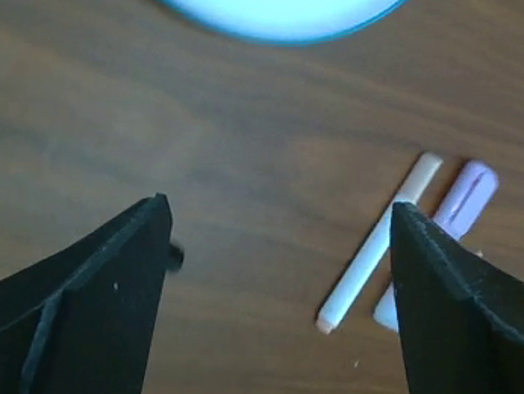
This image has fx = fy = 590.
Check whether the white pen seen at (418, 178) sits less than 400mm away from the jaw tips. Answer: yep
